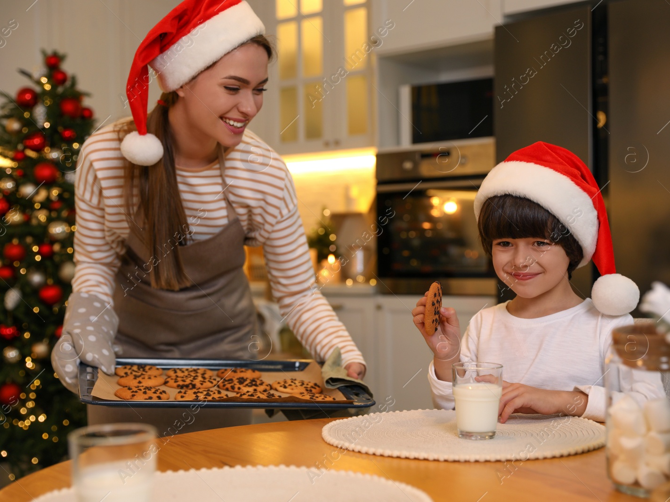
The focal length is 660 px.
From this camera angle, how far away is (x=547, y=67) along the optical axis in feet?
8.86

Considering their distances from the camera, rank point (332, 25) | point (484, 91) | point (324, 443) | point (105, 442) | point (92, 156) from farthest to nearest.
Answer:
point (332, 25), point (484, 91), point (92, 156), point (324, 443), point (105, 442)

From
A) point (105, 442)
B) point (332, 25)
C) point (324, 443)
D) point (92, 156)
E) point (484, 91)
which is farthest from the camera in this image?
point (332, 25)

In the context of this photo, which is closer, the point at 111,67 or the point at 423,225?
the point at 423,225

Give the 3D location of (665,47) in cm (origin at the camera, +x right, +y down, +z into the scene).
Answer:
(122, -76, 241)

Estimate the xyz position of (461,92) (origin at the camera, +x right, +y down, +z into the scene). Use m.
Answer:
(0.61, -0.76, 3.14)

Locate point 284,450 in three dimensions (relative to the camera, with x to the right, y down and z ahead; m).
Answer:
(-0.07, 0.26, 0.86)

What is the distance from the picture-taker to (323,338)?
5.02 ft

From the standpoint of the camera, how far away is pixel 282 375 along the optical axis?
147cm

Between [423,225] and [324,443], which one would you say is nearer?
[324,443]

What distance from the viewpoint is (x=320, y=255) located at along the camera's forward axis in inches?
154

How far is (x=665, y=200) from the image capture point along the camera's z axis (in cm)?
241

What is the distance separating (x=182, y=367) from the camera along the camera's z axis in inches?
58.6

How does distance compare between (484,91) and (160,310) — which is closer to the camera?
(160,310)

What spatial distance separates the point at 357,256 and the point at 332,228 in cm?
26

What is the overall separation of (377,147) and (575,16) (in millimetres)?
1204

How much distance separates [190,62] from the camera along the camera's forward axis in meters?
1.51

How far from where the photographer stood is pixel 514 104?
2801mm

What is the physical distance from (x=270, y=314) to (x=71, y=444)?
2.93 meters

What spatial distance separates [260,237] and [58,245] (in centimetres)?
159

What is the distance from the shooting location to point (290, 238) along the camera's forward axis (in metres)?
1.68

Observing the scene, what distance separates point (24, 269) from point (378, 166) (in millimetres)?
1736

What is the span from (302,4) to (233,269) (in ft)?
8.72
